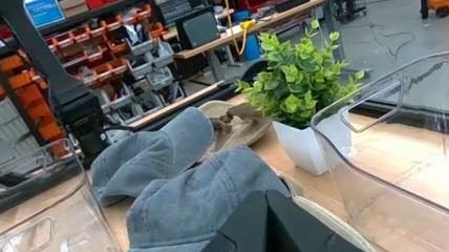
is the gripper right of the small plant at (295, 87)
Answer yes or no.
No
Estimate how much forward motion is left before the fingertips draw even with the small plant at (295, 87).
9.9 inches
